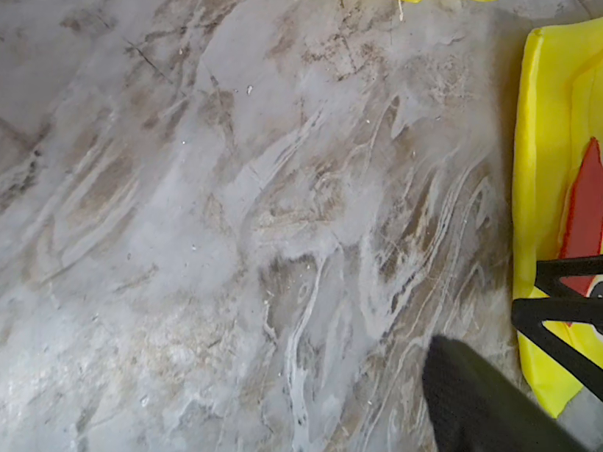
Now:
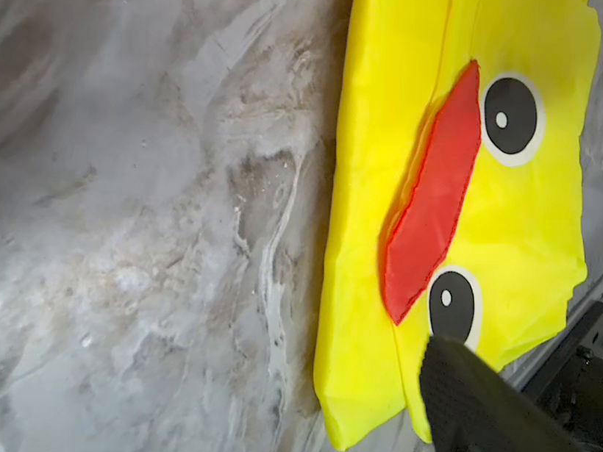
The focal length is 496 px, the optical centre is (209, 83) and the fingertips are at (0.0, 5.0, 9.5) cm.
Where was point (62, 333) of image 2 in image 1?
[127, 393]
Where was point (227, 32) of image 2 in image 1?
[260, 161]
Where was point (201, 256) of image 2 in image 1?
[235, 340]
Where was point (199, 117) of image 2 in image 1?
[236, 227]
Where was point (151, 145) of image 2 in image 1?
[199, 249]
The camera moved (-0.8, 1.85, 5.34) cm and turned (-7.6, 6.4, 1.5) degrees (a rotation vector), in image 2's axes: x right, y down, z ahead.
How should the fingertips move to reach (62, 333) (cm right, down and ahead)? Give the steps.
Same point in image 1: (127, 393)
Lens distortion: small, but non-square pixels can throw off triangulation
Depth by eye ≈ 13.6 cm
Right of the camera ≈ -4.0 cm
Down from the camera ≈ 6.4 cm
Offset = (right, down, depth) − fingertips = (-4.0, 6.4, 13.6) − (0.0, 5.0, 9.5) = (-4.0, 1.4, 4.1) cm
Between the fingers? no
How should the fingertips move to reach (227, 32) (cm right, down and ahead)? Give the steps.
Same point in image 1: (260, 161)
Lens distortion: small, but non-square pixels can throw off triangulation
Depth by eye ≈ 16.4 cm
Right of the camera = (x − centre x) × depth / focal length = (227 − 209) × 16.4 / 496 = 0.6 cm
Down from the camera = (y − centre y) × depth / focal length = (32 − 83) × 16.4 / 496 = -1.7 cm
Offset = (right, down, depth) − fingertips = (0.6, -1.7, 16.4) − (0.0, 5.0, 9.5) = (0.6, -6.7, 6.9) cm
Between the fingers? no
